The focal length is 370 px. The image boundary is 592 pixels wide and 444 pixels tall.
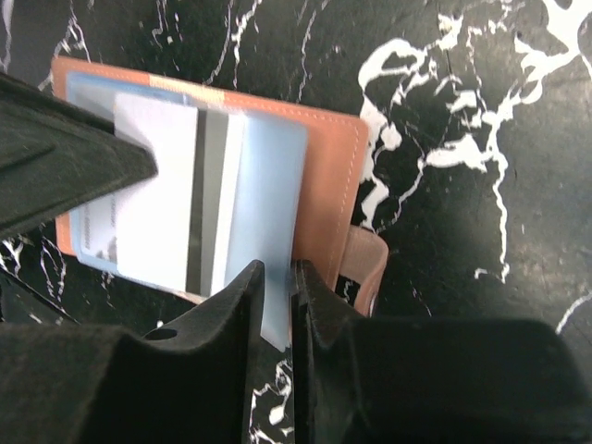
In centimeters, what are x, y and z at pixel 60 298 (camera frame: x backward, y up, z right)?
(-23.8, -4.8, -15.6)

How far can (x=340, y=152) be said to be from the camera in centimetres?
13.4

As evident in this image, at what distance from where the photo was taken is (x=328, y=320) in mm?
85

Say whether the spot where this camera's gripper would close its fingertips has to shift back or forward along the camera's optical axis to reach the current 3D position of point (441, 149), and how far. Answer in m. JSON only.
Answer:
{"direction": "back", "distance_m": 0.026}

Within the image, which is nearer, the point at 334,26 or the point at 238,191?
the point at 334,26

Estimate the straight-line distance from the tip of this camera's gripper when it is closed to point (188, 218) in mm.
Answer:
46

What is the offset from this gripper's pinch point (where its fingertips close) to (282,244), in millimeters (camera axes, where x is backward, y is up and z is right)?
(-2, 9, 2)

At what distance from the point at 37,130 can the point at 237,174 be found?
2.84 inches

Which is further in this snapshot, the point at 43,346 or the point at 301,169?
the point at 301,169

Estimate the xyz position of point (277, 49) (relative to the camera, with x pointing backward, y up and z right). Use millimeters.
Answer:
(-135, 66, -7)

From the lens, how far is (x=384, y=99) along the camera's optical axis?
0.126m

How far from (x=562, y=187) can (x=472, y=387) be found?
0.110 meters

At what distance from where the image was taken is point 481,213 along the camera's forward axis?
4.89 inches

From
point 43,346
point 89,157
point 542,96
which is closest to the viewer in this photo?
point 43,346

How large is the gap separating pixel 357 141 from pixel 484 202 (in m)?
0.048

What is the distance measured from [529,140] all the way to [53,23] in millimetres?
211

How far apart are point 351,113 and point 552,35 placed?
0.062 metres

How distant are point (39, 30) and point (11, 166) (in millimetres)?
94

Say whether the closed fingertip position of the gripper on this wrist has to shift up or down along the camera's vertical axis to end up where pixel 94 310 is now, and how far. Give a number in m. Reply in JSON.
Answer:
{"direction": "down", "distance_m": 0.037}

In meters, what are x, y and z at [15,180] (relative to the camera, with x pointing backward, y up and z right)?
(-0.130, 0.016, -0.102)

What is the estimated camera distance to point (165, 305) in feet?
0.656

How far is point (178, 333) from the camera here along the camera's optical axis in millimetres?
75

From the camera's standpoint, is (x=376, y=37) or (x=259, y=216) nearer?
(x=376, y=37)

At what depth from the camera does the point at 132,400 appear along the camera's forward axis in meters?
0.038

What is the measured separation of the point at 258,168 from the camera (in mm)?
145

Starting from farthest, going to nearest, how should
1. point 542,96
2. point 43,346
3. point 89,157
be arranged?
point 89,157
point 542,96
point 43,346

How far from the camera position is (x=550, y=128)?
4.32 inches
